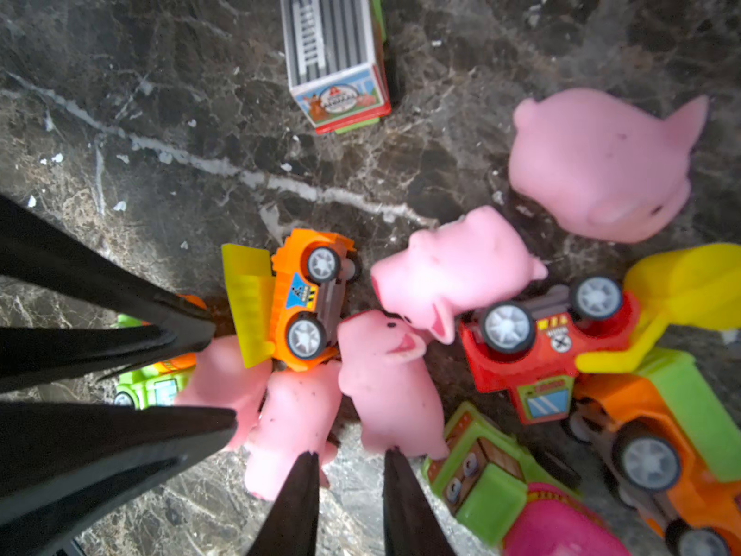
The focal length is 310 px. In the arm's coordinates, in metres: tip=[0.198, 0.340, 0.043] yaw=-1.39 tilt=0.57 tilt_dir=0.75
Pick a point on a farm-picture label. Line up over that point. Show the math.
Farm-picture label: at (335, 103)
Where the gripper would land: (373, 422)
Error right in the image: about -0.004 m
Error up in the image: about 0.103 m
Image right, in the arm's axes = (cos(yaw), sin(yaw)) = (cos(-1.39), sin(-1.39)) = (0.180, -0.984)
Image up, in the arm's axes = (-sin(yaw), cos(yaw)) = (0.984, 0.180)
Move = error right * image right + error up * image up = -0.004 * (0.180, -0.984) + 0.103 * (0.984, 0.180) = (0.101, 0.022) m
Target = tip + move = (0.198, 0.340) + (0.101, 0.022) = (0.299, 0.362) m
Distance to move = sqrt(0.101^2 + 0.022^2) = 0.103 m
Lined up already (within 0.02 m)? 0.103 >= 0.02, so no
